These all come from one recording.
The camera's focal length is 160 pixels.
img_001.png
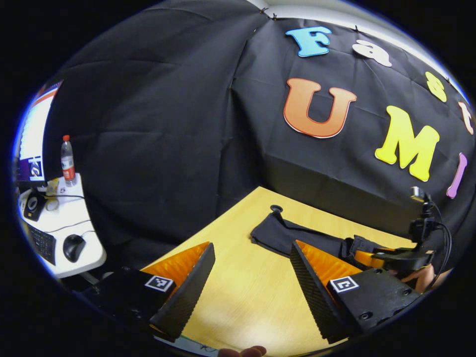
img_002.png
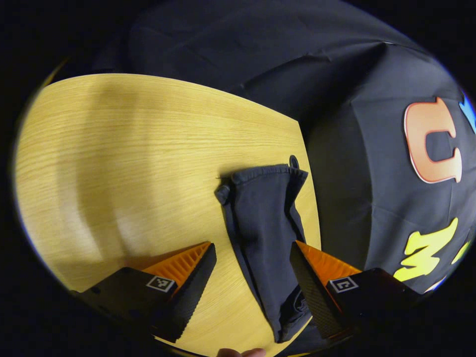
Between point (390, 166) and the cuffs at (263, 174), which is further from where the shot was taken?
point (390, 166)
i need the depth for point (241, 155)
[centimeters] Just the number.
20.3
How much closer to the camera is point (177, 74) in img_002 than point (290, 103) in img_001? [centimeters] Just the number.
19.2
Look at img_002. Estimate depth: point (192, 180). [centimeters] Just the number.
14.0
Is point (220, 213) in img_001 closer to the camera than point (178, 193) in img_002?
nope
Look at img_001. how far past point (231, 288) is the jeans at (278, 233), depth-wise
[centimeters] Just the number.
19.7
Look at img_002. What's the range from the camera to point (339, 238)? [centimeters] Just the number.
41.1
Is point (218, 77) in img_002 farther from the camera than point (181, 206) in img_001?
nope
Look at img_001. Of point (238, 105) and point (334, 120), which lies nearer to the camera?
point (334, 120)
